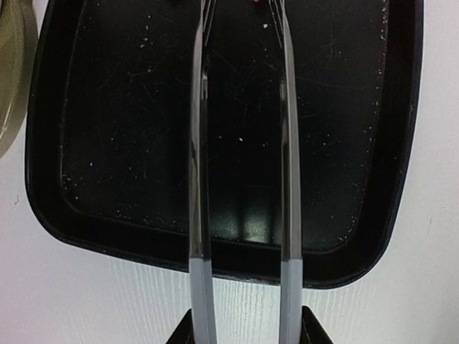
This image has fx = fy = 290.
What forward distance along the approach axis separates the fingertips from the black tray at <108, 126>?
In the pointing direction, the distance still to close between the jaws and the black tray at <108, 126> is 10.7cm.
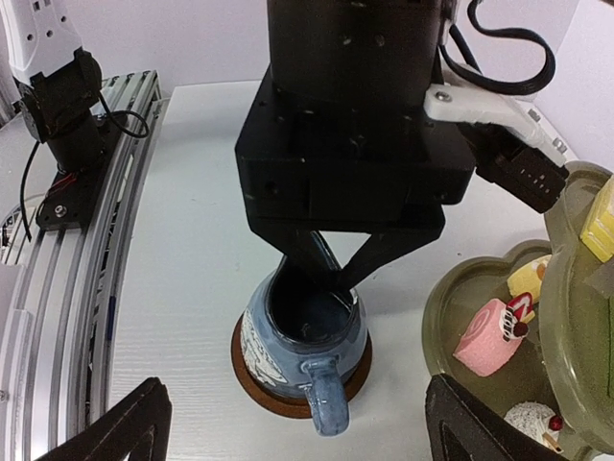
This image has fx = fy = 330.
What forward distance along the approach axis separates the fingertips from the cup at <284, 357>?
In the pointing direction, the distance still to close between the jaws and the cup at <284, 357> is 6.0cm.
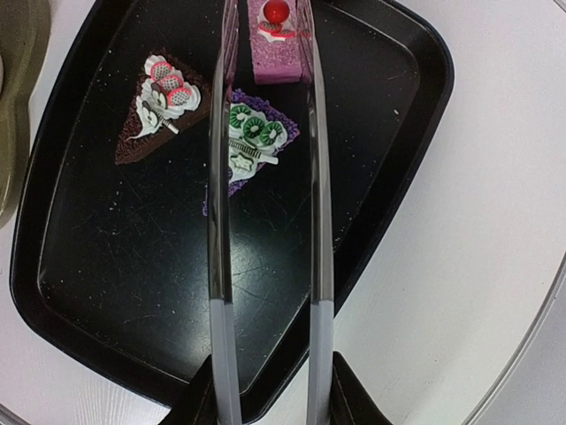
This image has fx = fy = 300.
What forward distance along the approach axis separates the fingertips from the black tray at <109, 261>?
In the pointing direction, the distance still to close between the jaws and the black tray at <109, 261> is 10.8cm.
